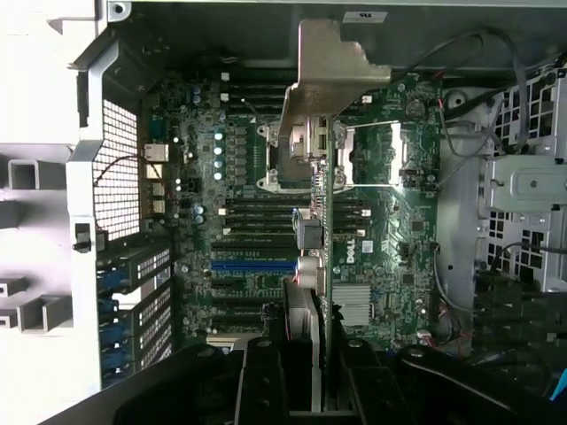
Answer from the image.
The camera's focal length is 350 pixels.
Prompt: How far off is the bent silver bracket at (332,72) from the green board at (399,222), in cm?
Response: 31.1

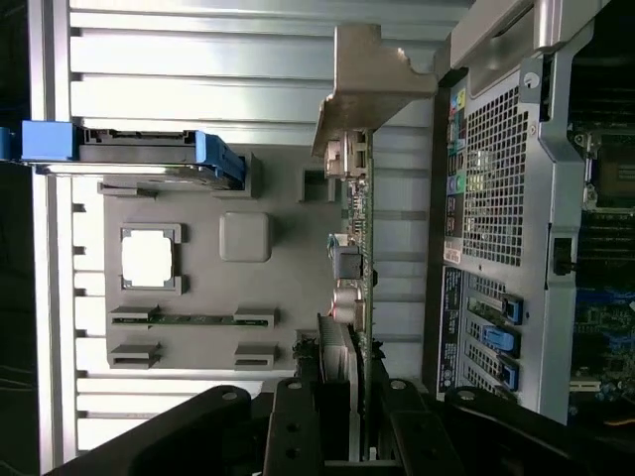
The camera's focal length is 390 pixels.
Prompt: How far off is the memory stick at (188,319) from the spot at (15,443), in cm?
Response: 149.5

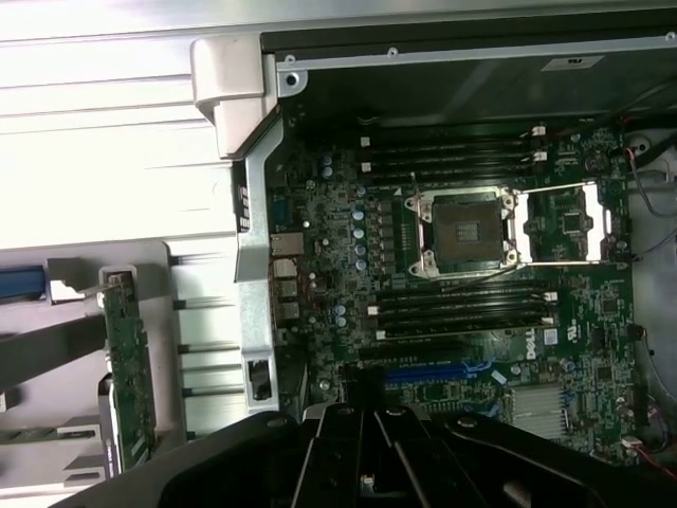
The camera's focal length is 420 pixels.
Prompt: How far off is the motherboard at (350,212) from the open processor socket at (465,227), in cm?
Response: 9.8

